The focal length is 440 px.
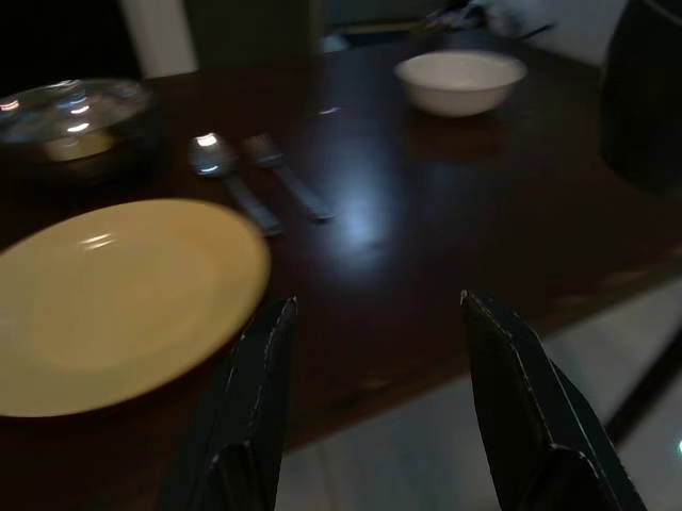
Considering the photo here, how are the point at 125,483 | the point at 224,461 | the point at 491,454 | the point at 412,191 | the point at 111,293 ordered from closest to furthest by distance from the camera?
the point at 224,461 < the point at 491,454 < the point at 125,483 < the point at 111,293 < the point at 412,191

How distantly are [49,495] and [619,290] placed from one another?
14.53 inches

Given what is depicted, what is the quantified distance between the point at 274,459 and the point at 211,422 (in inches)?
0.60

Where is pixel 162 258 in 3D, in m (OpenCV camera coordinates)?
(-0.145, 0.003, 0.345)

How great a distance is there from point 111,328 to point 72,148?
0.195m

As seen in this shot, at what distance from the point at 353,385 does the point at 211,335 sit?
0.093 m

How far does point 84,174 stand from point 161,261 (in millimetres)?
146

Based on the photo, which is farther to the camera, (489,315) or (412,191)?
(412,191)

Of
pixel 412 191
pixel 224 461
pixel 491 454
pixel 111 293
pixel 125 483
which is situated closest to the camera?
pixel 224 461

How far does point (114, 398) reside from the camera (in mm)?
238

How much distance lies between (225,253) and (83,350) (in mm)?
114

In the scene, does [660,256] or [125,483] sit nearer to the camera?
[125,483]

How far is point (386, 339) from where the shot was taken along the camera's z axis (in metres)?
0.281

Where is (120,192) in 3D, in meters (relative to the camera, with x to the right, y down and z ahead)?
(-0.222, -0.062, 0.429)

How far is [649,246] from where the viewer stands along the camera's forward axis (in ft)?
1.130

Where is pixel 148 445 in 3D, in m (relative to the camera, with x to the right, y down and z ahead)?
(-0.105, 0.103, 0.233)

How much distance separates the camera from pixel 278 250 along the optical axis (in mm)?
353

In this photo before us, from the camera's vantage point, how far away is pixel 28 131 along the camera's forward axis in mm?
436

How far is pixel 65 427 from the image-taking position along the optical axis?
0.241 metres

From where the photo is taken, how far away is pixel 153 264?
34.0 centimetres

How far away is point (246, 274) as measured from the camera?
12.40 inches

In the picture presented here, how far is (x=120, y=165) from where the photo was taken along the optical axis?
0.429m
